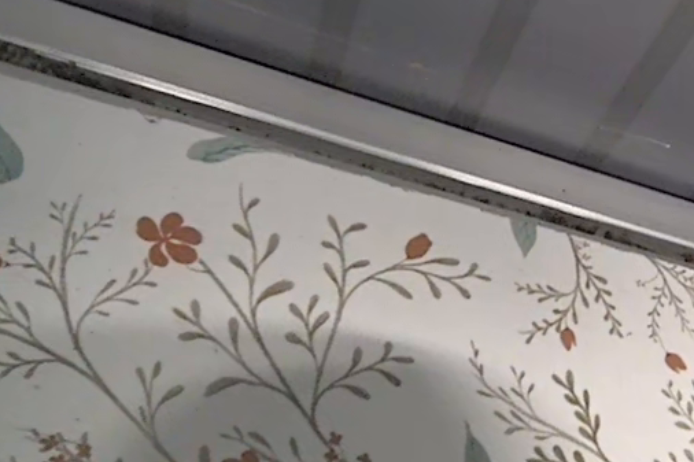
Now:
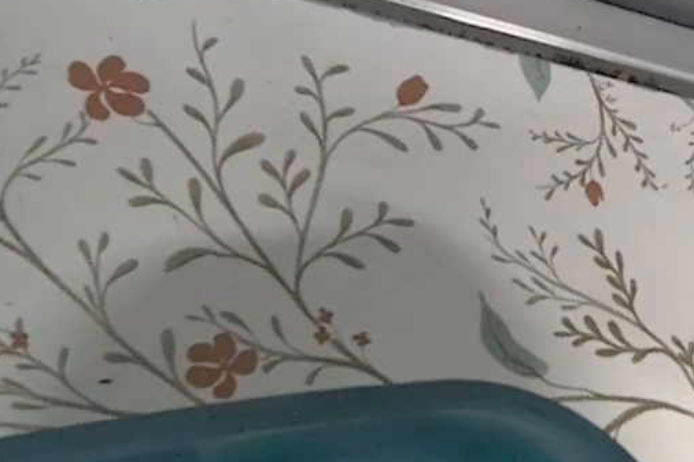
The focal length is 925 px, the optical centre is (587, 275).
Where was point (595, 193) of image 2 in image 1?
[569, 339]
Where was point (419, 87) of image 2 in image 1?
[424, 243]
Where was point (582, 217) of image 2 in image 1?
[556, 359]
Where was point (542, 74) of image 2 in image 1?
[529, 233]
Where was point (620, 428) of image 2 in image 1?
out of view
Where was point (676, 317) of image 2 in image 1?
[633, 449]
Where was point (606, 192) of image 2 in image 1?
[578, 338]
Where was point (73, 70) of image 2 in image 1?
[141, 224]
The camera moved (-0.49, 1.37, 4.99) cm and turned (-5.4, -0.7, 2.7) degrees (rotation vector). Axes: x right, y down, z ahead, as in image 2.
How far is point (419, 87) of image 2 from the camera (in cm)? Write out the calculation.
Same point in image 1: (424, 243)
Lens distortion: small, but non-square pixels can throw off triangulation
Depth by eye: about 27.3 cm
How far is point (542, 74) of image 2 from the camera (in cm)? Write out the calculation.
Same point in image 1: (529, 233)
Lens distortion: small, but non-square pixels can throw off triangulation
Depth by eye: about 29.1 cm
